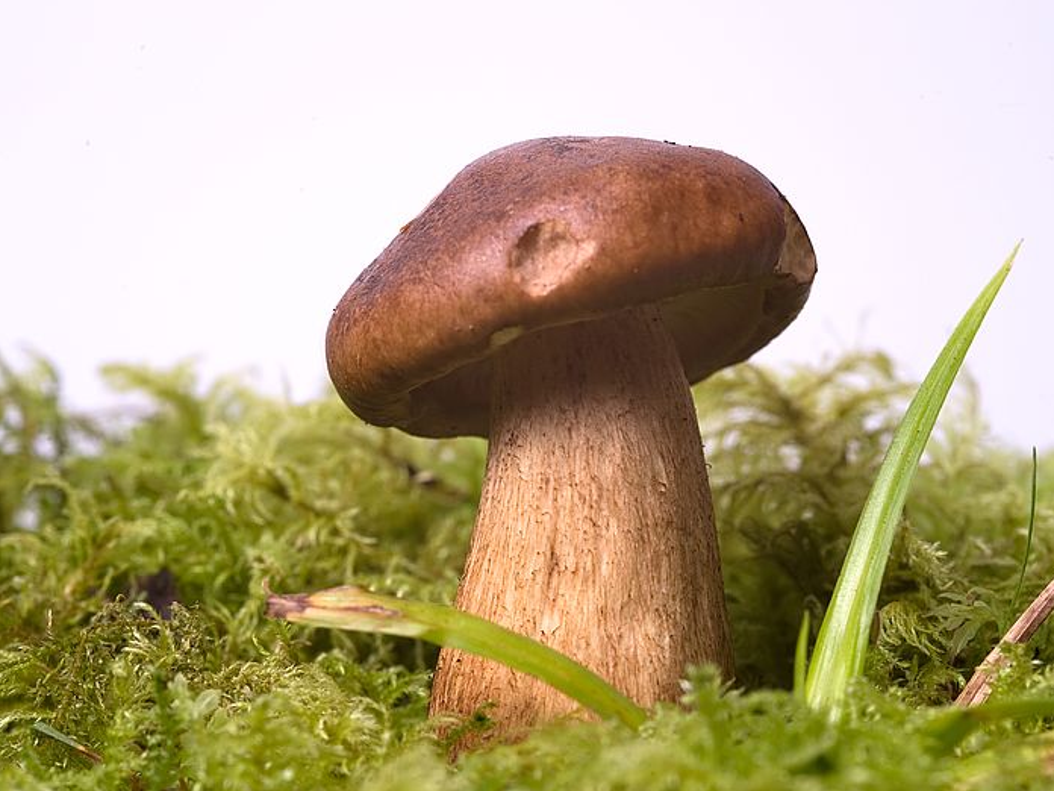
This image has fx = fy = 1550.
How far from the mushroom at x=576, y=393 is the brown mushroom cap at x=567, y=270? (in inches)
about 1.5 in

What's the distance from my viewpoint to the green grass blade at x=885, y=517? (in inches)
about 8.1 in

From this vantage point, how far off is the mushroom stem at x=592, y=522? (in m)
about 0.226 m

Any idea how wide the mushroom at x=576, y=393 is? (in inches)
about 2.5 in

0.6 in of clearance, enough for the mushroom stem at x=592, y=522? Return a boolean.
false

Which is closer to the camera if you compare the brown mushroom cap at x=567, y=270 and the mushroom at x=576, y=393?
the brown mushroom cap

